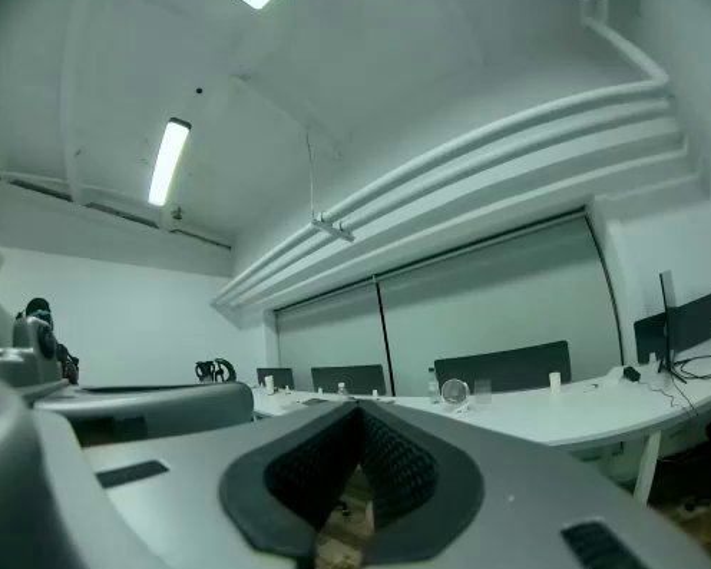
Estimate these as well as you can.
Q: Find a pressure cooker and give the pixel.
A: I can't answer that: there isn't a pressure cooker in the photo.
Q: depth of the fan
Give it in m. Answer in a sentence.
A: The depth of the fan is 0.99m.
